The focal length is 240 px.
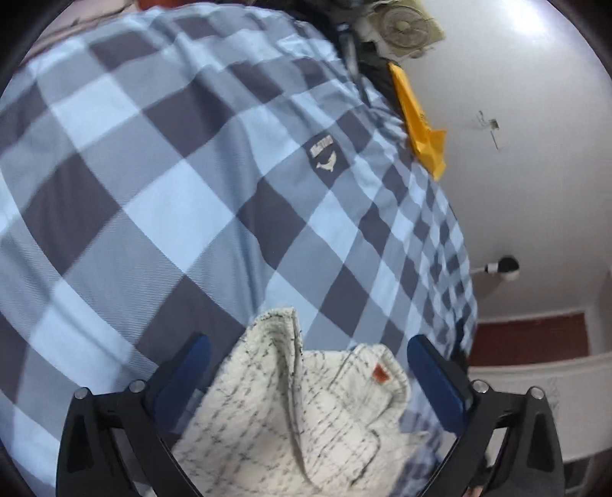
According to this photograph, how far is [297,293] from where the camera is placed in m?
0.26

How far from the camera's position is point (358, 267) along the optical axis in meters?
0.35

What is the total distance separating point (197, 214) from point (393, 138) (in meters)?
0.52

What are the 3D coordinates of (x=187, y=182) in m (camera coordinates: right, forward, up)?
(-0.110, 0.182, 0.074)

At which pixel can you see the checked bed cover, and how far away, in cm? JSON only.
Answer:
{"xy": [172, 191], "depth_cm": 17.2}

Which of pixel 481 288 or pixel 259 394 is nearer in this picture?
pixel 259 394

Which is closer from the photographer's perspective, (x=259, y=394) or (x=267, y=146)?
(x=259, y=394)

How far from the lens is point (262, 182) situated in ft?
0.80

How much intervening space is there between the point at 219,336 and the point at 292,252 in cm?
12.1

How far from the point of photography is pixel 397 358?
0.41 meters

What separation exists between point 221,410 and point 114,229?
0.566 ft

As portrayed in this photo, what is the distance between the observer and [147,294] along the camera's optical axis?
15.1cm

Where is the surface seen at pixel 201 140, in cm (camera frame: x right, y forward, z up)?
(-10.7, 19.0, 12.2)

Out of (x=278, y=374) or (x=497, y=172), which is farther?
(x=497, y=172)

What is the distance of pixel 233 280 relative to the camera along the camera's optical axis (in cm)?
20.8

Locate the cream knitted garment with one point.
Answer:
[306, 413]

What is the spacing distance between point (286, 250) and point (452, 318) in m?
0.75

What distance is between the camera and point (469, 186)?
5.076 ft

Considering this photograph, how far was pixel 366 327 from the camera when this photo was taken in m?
0.35
